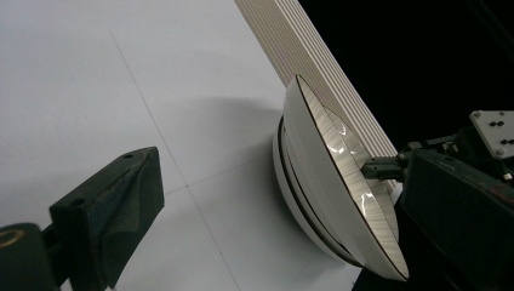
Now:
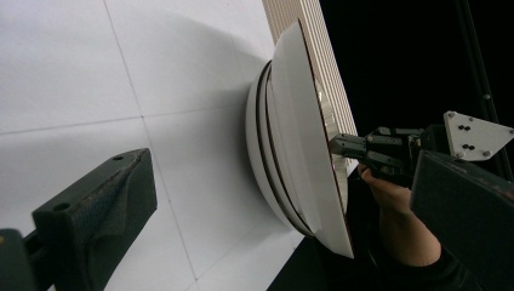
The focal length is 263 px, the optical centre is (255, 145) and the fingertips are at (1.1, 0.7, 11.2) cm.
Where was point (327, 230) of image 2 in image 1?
[367, 255]
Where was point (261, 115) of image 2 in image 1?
[285, 161]
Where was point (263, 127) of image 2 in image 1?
[290, 171]
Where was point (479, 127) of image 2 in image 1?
out of view
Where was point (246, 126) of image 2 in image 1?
[276, 174]
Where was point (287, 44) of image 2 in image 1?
[289, 95]
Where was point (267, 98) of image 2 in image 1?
[286, 144]
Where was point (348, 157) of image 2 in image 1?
[385, 179]
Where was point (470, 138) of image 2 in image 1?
[507, 133]
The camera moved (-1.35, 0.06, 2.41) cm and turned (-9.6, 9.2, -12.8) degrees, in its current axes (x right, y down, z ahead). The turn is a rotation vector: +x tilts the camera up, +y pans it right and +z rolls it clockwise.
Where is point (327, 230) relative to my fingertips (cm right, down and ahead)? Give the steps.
In image 1: (367, 255)
Lens distortion: small
Corrected for the turn = (367, 255) rotated by (9.6, -9.2, 12.8) degrees = (296, 218)
Shift in x = 296 − 327 = -31 px
Pixels from centre = 296 − 255 = 41 px
Depth = (focal length × move right − pixels from centre × move ahead) ÷ shift = (263 × (-1.35) − 41 × 2.41) ÷ (-31) = (-355.05 − 98.81) ÷ (-31) = -453.86 ÷ (-31) = 14.6 cm
Right of the camera = (x − centre x) × depth ÷ focal length = (327 − 255) × 14.6 ÷ 263 = 4.0 cm
Down from the camera = (y − centre y) × depth ÷ focal length = (230 − 145) × 14.6 ÷ 263 = 4.7 cm
From the fingertips = (right, down, depth) − fingertips = (4.0, 4.7, 14.6) − (1.1, 0.7, 11.2) = (2.9, 4.0, 3.4) cm
Would closing now pinch that exact spot? no
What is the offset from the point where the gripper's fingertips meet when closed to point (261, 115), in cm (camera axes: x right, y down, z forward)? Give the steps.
In image 1: (285, 161)
Lens distortion: small
Corrected for the turn = (285, 161) rotated by (9.6, -9.2, 12.8) degrees = (244, 119)
Shift in x = 244 − 261 = -17 px
Pixels from centre = 244 − 255 = -11 px
Depth = (focal length × move right − pixels from centre × move ahead) ÷ shift = (263 × (-1.35) − (-11) × 2.41) ÷ (-17) = (-355.05 − (-26.51)) ÷ (-17) = -328.54 ÷ (-17) = 19.3 cm
Right of the camera = (x − centre x) × depth ÷ focal length = (261 − 255) × 19.3 ÷ 263 = 0.4 cm
Down from the camera = (y − centre y) × depth ÷ focal length = (115 − 145) × 19.3 ÷ 263 = -2.2 cm
From the fingertips = (right, down, depth) − fingertips = (0.4, -2.2, 19.3) − (1.1, 0.7, 11.2) = (-0.7, -2.9, 8.1) cm
Would closing now pinch that exact spot? no
